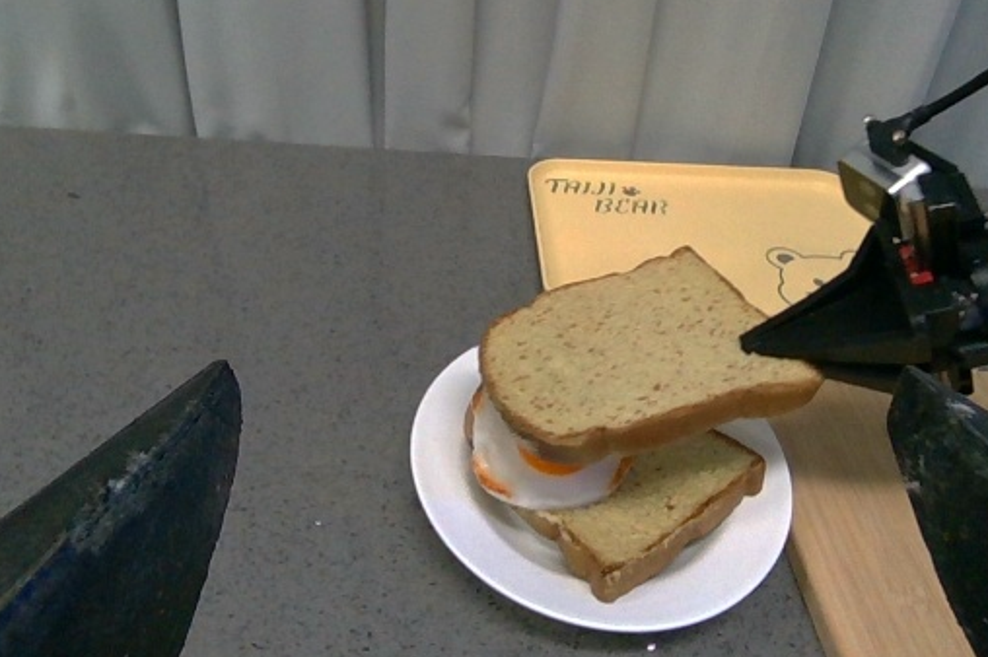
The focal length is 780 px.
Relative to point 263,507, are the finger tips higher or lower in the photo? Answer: higher
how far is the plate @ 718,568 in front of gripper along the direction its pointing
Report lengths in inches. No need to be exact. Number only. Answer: 6
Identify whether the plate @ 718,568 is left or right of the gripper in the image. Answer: right
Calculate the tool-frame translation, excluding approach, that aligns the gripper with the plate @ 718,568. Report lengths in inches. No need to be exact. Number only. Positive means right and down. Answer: (4, 9)
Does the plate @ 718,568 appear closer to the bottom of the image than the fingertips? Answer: yes
